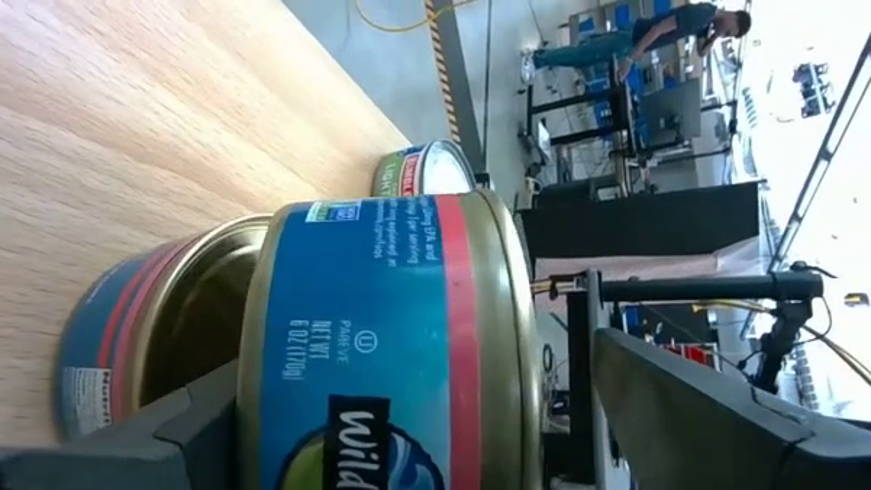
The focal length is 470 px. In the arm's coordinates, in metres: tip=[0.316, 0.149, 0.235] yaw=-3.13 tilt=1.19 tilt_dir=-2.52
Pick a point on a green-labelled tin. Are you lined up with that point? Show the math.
Green-labelled tin: pixel (428, 168)
Where the gripper would land if lowered straight down: (184, 351)
Error right in the picture ≈ 0.113 m
Error up in the picture ≈ 0.100 m
Picture right, in the arm's axes = (cos(yaw), sin(yaw)) = (cos(-3.13), sin(-3.13)) = (-1.000, -0.012)
Picture up, in the arm's axes = (-sin(yaw), cos(yaw)) = (0.012, -1.000)
Move = error right · picture right + error up · picture up = 0.113 · (-1.000, -0.012) + 0.100 · (0.012, -1.000) = (-0.112, -0.101) m
Target = tip + move = (0.316, 0.149) + (-0.112, -0.101) = (0.204, 0.048) m
Length of the move = √((-0.112)² + (-0.101)²) = 0.151 m
Lined up (within 0.02 m)? 0.151 ≥ 0.02, so no
